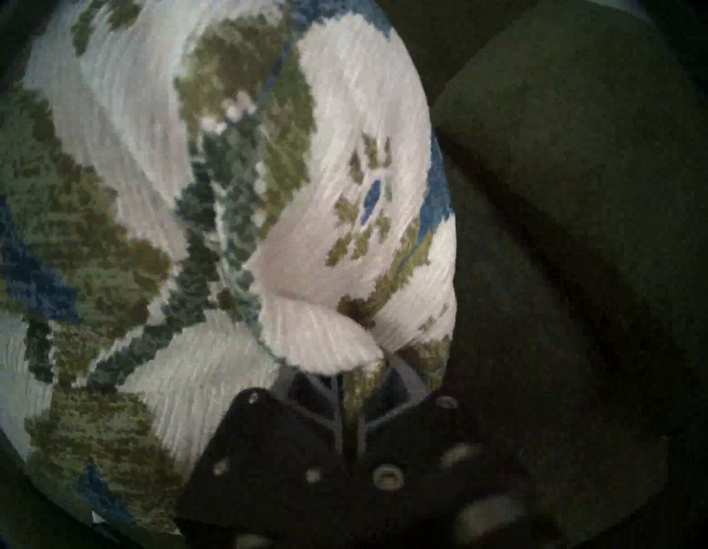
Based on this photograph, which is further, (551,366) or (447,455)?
(551,366)

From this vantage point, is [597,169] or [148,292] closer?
[148,292]

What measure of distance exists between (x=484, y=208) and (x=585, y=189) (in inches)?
3.79

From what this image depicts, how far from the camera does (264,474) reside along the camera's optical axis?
0.05 metres

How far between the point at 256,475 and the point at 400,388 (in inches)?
1.95

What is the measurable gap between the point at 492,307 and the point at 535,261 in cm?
6.0

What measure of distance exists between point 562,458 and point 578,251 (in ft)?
0.39

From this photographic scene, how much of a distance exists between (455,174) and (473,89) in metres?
0.09

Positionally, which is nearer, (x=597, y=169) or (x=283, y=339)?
(x=283, y=339)

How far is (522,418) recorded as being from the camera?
0.13m

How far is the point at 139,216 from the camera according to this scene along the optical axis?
0.08 m

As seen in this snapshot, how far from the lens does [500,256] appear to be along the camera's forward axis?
192 millimetres

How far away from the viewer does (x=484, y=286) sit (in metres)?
0.18

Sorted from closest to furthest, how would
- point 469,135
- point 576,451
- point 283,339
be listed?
point 283,339, point 576,451, point 469,135

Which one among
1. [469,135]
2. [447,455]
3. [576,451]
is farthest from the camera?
[469,135]

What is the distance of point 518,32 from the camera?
224 millimetres

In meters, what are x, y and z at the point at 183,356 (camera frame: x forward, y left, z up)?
(0.102, 0.067, -0.034)

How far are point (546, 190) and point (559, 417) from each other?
0.14 metres

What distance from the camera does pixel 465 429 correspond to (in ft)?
0.20

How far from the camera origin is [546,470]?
0.392 ft

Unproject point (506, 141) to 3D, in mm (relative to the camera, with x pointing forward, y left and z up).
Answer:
(192, -122, 101)

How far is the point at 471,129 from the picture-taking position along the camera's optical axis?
0.789ft

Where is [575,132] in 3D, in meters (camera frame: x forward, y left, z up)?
(0.136, -0.138, 0.085)
